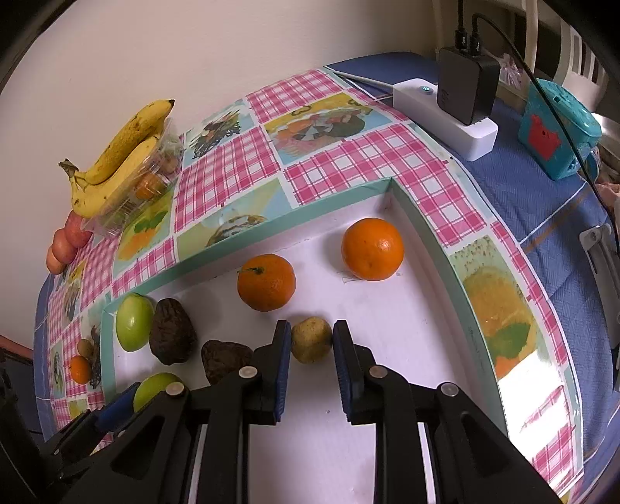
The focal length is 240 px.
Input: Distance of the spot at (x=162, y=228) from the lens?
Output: About 22.1 cm
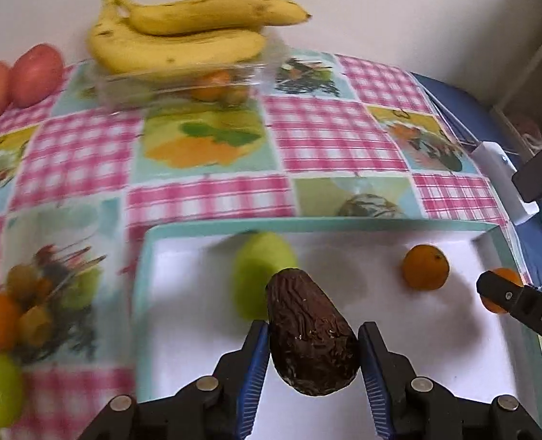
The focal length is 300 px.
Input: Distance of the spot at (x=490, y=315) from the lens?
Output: About 19.5 cm
